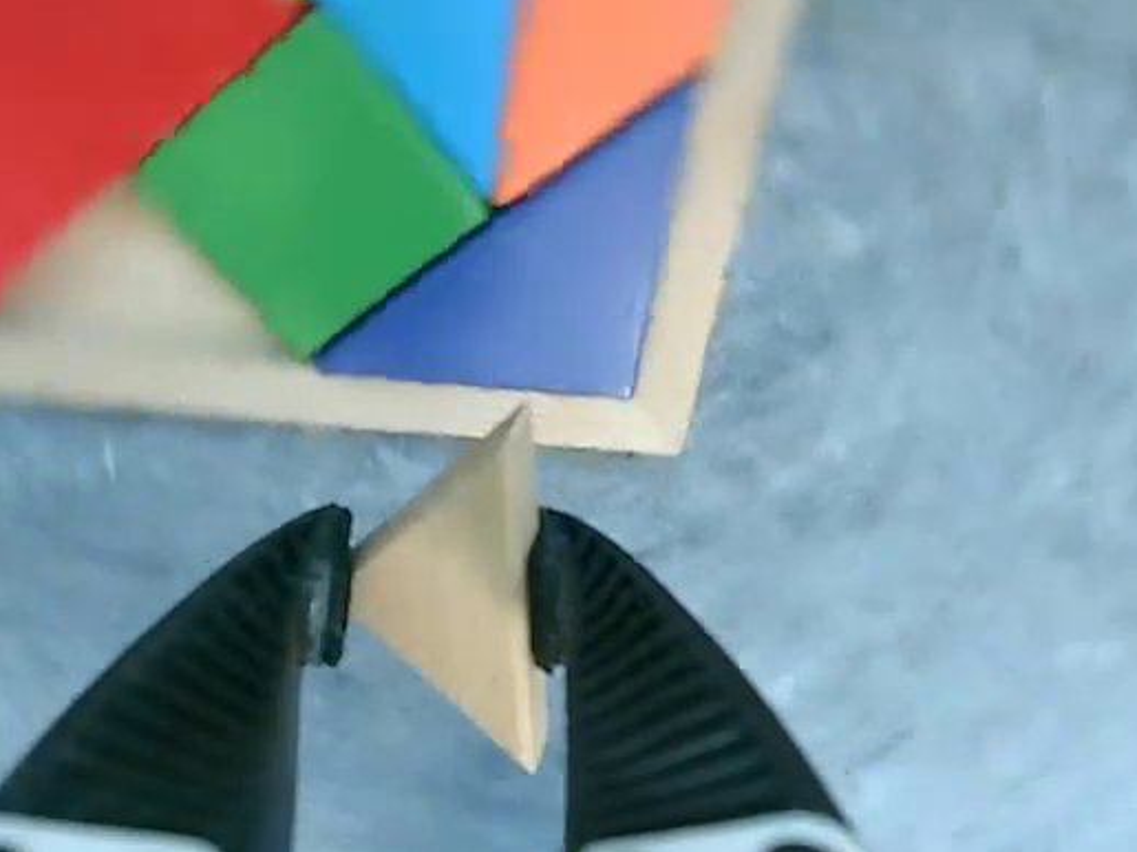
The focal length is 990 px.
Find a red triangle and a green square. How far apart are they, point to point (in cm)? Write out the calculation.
Red triangle: at (87, 3), depth: about 12.5 cm
Green square: at (303, 179), depth: about 13.4 cm
Gap in the image plane: about 3.2 cm
Depth gap = 13.4 - 12.5 = 0.9 cm
Distance = sqrt(gap in the image plane^2 + depth gap^2) = sqrt(3.2^2 + 0.9^2) = 3.3 cm
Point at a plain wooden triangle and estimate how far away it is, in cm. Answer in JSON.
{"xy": [440, 572], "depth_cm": 11.9}
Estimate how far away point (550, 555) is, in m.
0.115
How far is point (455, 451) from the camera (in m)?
0.165
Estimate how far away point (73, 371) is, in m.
0.151
